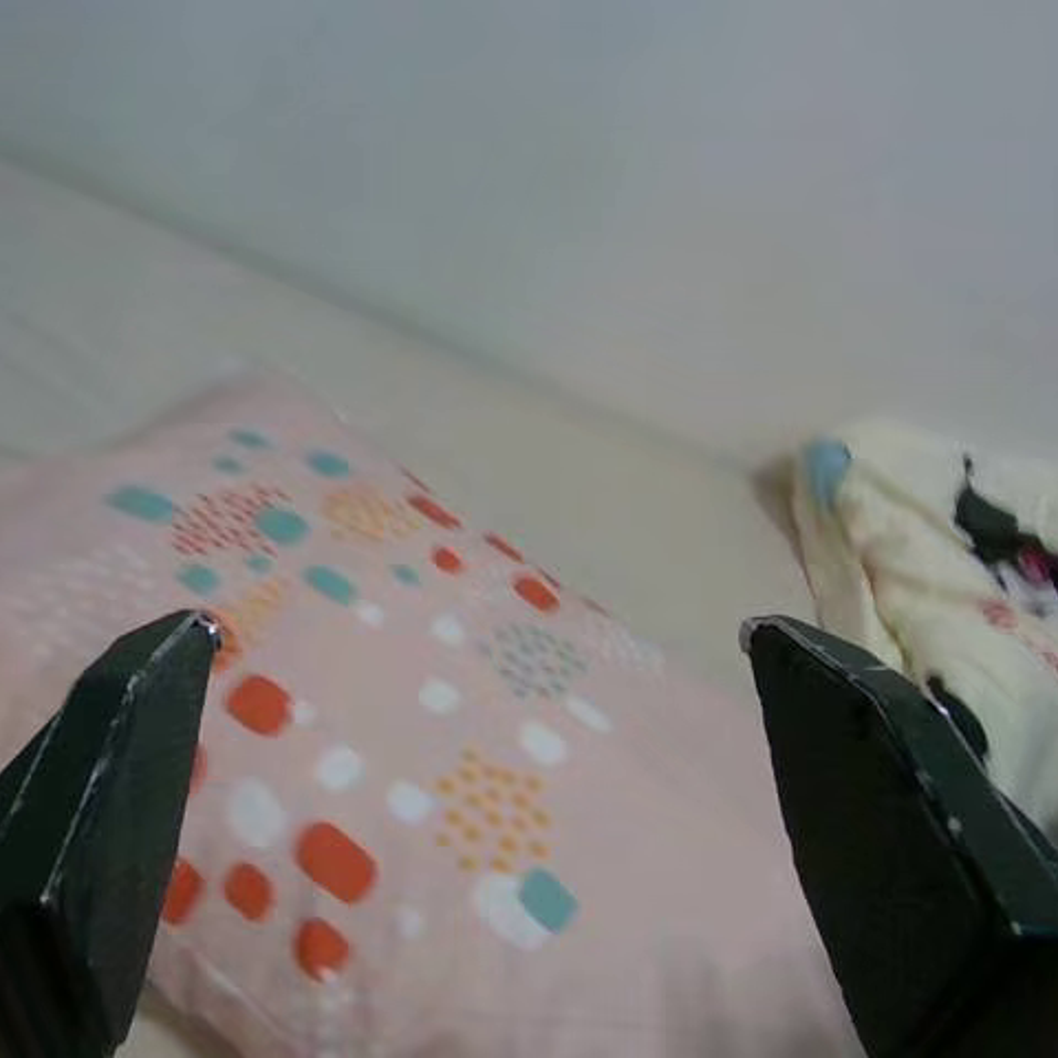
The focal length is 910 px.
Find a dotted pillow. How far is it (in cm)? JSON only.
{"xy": [378, 730], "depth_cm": 41.8}
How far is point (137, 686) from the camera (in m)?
0.09
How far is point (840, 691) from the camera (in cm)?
8.9
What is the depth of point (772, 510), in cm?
103.3
